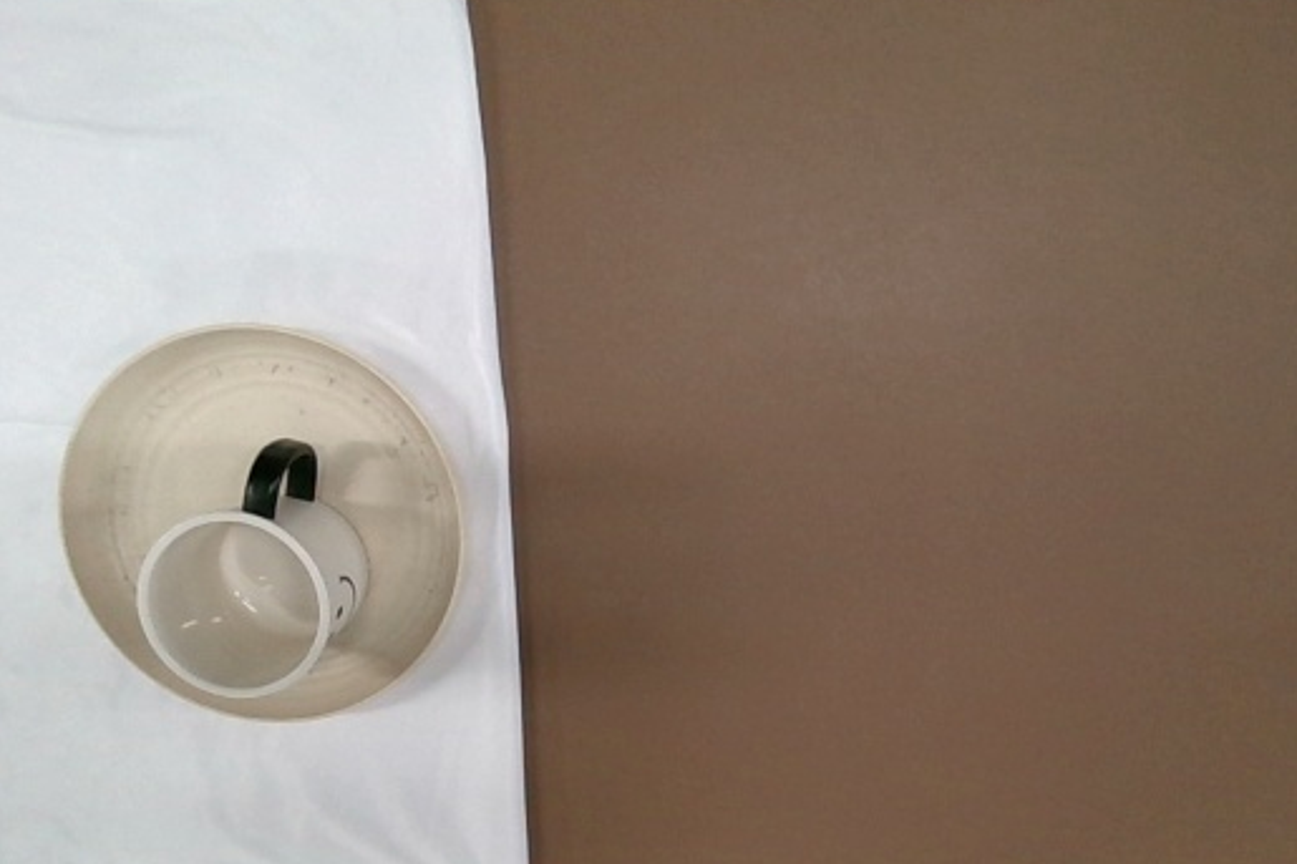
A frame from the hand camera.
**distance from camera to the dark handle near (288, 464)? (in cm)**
The dark handle near (288, 464) sits about 49.5 centimeters away.

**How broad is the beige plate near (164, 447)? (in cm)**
Somewhere near 22.2 centimeters.

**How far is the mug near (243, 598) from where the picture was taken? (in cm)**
Maybe 57.3 centimeters.

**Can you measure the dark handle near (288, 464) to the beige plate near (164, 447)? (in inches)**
Around 4.4 inches, point to point.

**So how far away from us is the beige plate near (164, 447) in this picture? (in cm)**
It's about 55.2 centimeters away.

